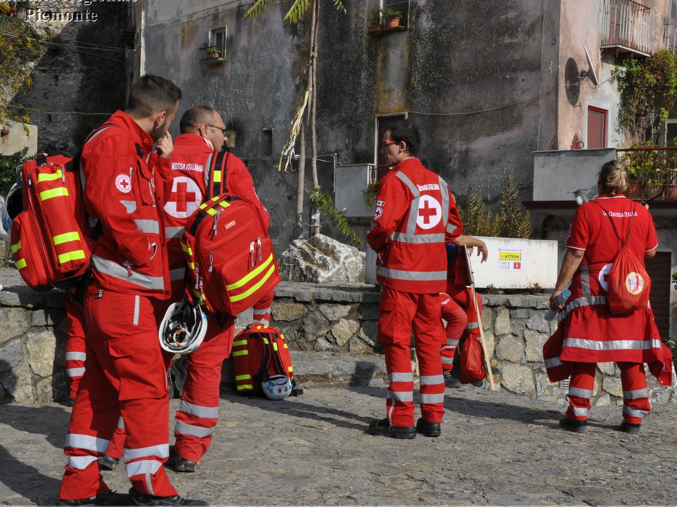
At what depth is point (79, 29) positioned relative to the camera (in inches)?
1235

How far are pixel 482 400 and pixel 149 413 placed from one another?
4.28 metres

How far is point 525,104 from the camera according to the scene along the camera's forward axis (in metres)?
17.6

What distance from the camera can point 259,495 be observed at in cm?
382

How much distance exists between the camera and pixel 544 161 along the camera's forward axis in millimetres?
17055

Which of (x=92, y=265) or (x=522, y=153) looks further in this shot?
(x=522, y=153)

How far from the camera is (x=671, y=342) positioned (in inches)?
581

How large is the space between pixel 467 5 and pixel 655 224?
6629 mm

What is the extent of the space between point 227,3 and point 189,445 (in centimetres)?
2201

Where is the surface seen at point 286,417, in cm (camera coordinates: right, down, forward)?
(-37, 119, 576)

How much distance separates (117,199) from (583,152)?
48.1ft

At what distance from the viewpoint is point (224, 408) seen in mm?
5965

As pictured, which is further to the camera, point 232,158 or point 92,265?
point 232,158

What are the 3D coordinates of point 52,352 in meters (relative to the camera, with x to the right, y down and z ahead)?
(-2.12, 0.73, 5.92)

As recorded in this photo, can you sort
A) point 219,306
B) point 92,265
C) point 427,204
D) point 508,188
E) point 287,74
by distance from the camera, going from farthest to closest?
point 287,74 → point 508,188 → point 427,204 → point 219,306 → point 92,265

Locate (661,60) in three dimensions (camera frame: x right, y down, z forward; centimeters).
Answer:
(735, -440, 1814)

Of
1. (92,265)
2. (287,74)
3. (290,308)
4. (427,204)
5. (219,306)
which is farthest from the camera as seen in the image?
(287,74)

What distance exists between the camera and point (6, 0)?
66.6 ft

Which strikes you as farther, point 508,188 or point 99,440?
point 508,188

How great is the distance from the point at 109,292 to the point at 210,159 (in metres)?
1.26

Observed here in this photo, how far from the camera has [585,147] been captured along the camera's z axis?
58.9 feet

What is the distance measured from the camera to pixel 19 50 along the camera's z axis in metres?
28.7

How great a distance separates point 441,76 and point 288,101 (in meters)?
5.34
